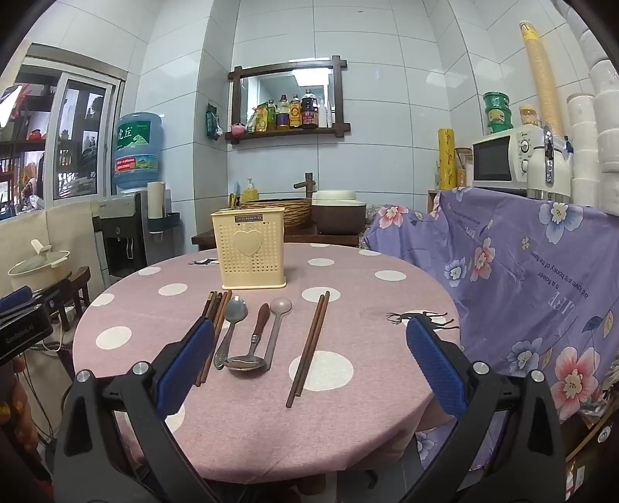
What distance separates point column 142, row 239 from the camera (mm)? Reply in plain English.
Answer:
899 mm or so.
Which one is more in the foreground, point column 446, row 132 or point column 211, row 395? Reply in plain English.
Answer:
Pretty sure it's point column 211, row 395.
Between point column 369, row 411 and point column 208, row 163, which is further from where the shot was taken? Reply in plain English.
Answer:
The more distant is point column 208, row 163.
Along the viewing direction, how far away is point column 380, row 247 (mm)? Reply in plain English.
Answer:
That's 932 mm.
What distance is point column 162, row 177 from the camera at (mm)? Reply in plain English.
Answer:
1069 mm or so.
